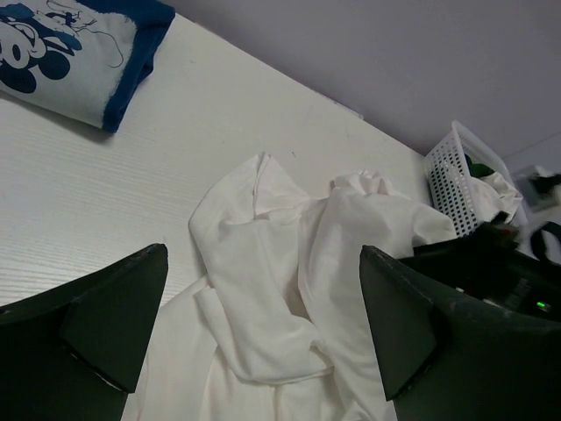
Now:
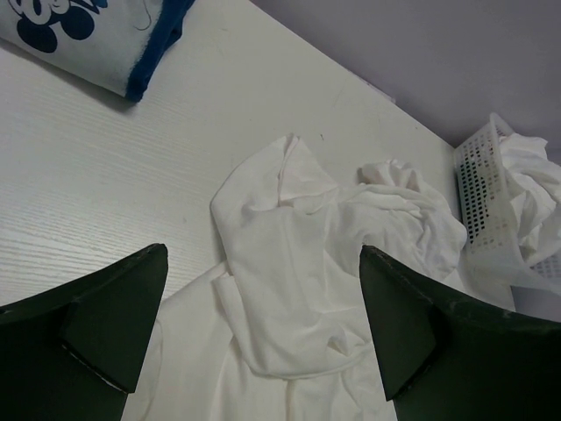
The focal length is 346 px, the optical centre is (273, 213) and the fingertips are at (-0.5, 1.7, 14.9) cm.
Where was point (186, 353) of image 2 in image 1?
[172, 366]
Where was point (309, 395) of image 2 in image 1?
[297, 399]
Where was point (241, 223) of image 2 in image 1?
[219, 237]
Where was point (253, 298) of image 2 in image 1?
[235, 308]
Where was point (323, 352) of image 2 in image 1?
[305, 355]
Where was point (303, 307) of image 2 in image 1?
[284, 313]
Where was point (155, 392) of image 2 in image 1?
[143, 403]
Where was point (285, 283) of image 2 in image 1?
[264, 291]
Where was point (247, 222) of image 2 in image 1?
[225, 236]
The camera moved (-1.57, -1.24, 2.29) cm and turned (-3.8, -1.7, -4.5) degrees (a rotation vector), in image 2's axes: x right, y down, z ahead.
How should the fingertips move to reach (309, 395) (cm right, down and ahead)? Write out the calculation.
Match in image 1: (297, 399)
Lens distortion: small
Corrected for the turn = (297, 399) rotated by (3.8, 1.7, 4.5) degrees = (293, 372)
Shift in y = 372 − 395 = -23 px
Pixels from centre = 372 − 213 = 159 px
Depth = (focal length × move down − pixels from centre × move ahead) ÷ shift = (346 × (-1.24) − 159 × 2.29) ÷ (-23) = (-429.04 − 364.11) ÷ (-23) = -793.15 ÷ (-23) = 34.5 cm
Right of the camera ≈ 3.6 cm
Down from the camera ≈ 18.3 cm
From the fingertips = (right, down, depth) − fingertips = (3.6, 18.3, 34.5) − (-0.5, 1.7, 14.9) = (4.1, 16.6, 19.6) cm
Is that point where the fingertips would close? no
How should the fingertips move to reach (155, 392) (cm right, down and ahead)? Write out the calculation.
Match in image 1: (143, 403)
Lens distortion: small
Corrected for the turn = (143, 403) rotated by (3.8, 1.7, 4.5) degrees = (146, 363)
Shift in y = 363 − 392 = -29 px
Pixels from centre = 363 − 213 = 150 px
Depth = (focal length × move down − pixels from centre × move ahead) ÷ shift = (346 × (-1.24) − 150 × 2.29) ÷ (-29) = (-429.04 − 343.5) ÷ (-29) = -772.54 ÷ (-29) = 26.6 cm
Right of the camera ≈ -9.3 cm
Down from the camera ≈ 13.8 cm
From the fingertips = (right, down, depth) − fingertips = (-9.3, 13.8, 26.6) − (-0.5, 1.7, 14.9) = (-8.8, 12.1, 11.7) cm
Is that point where the fingertips would close? no
